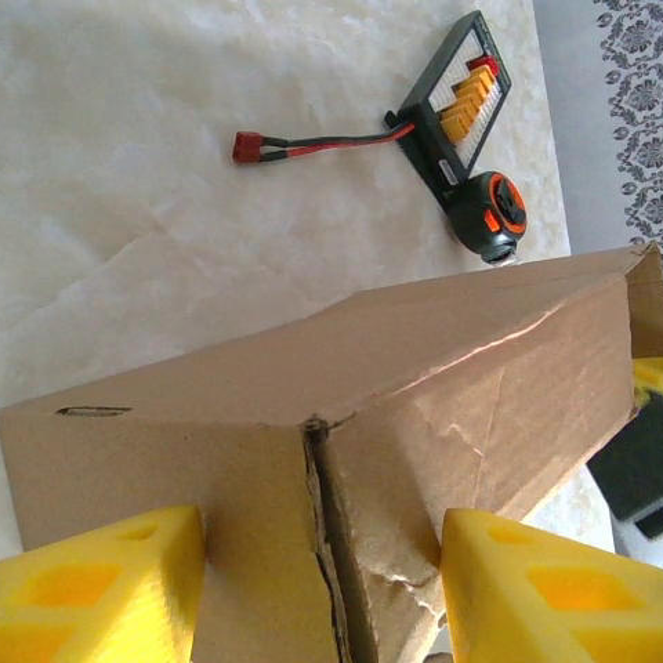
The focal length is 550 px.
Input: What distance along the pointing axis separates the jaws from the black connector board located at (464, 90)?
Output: Estimated 35.5 centimetres.
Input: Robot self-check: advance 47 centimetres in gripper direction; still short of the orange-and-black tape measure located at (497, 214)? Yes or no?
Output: no
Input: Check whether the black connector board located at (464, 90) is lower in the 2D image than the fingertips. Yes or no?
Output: No.
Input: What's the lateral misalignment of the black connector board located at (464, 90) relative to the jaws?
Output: Should be 10.2 centimetres to the right.
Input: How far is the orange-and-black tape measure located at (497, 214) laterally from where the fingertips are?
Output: 11.8 centimetres to the right, more or less.
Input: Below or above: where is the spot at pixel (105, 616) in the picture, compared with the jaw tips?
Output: In the picture, the spot at pixel (105, 616) is below the jaw tips.
